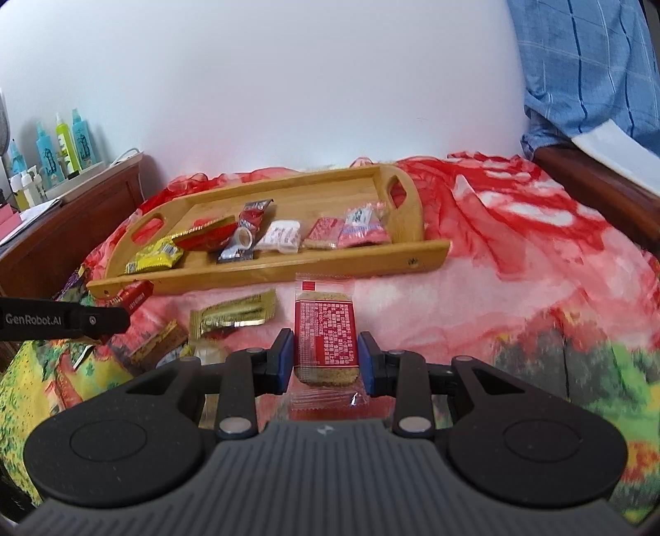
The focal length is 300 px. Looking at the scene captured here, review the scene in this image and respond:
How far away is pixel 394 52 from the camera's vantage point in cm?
54.1

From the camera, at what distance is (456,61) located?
53.0cm

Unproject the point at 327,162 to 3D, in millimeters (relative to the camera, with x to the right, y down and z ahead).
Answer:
(2, -236, 698)

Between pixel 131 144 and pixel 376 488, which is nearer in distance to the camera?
pixel 376 488

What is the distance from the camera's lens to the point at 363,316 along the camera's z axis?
22.5 cm

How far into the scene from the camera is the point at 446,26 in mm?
487

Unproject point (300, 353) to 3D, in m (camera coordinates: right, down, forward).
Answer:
(-0.013, 0.043, 0.143)

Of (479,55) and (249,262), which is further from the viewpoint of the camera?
(479,55)

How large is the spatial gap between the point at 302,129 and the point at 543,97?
551mm

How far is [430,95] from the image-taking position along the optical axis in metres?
0.58

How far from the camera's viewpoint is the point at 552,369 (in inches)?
6.01

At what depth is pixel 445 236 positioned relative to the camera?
295 mm

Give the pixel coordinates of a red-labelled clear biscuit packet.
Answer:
[325,335]

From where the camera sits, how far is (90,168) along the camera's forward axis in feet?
1.72

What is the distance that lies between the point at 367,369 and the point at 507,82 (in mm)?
745

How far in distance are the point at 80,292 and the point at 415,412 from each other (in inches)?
17.67

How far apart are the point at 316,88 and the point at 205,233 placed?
49.6 centimetres

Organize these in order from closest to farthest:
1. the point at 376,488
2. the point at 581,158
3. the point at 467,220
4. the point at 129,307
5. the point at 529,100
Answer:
the point at 376,488 → the point at 129,307 → the point at 467,220 → the point at 581,158 → the point at 529,100
